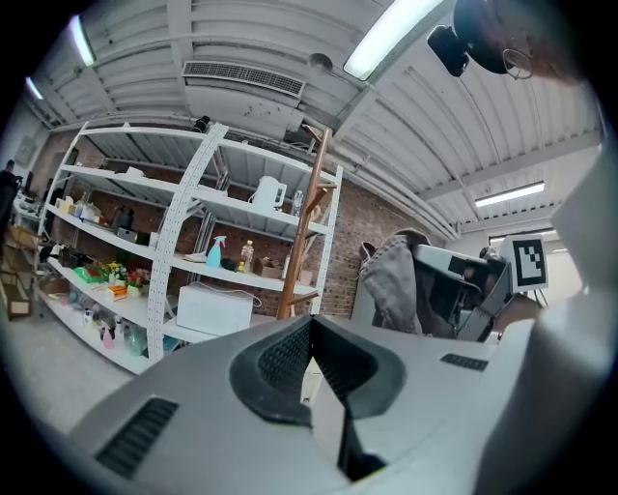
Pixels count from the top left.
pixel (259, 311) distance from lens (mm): 1380
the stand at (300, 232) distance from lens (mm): 445
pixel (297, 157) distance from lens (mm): 1717
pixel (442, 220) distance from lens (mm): 2223
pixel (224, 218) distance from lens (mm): 1261
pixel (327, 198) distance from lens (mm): 1819
